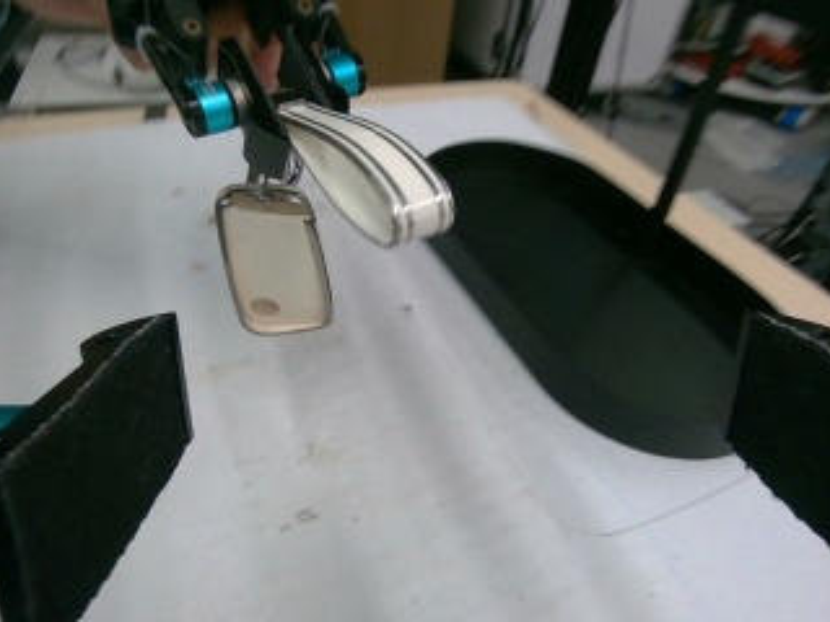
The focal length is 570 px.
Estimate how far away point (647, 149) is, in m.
2.235
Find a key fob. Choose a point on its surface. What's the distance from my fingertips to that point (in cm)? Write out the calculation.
Where the fingertips would meet: pixel (438, 343), depth ≈ 11.2 cm
Key fob: pixel (273, 260), depth ≈ 22.1 cm
Forward = object depth - fingertip depth = 22.1 - 11.2 = 10.9 cm
Right of the fingertips ≈ -5.6 cm
Down from the fingertips ≈ -2.6 cm
Total distance = √(forward² + right² + down²) = √(10.9² + (-5.6)² + (-2.6)²) = 12.5 cm
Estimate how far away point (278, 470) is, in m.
0.256
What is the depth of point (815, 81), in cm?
256.8
